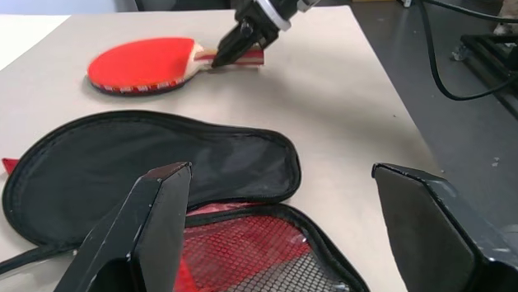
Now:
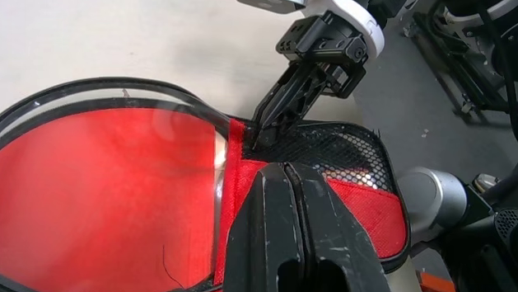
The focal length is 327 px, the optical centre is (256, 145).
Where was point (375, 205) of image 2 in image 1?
hidden
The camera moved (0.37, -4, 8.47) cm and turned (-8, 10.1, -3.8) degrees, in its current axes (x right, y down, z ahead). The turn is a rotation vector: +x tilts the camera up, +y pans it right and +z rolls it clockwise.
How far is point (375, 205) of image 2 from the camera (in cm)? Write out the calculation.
Same point in image 1: hidden, so can't triangulate
Depth ≈ 23.6 cm
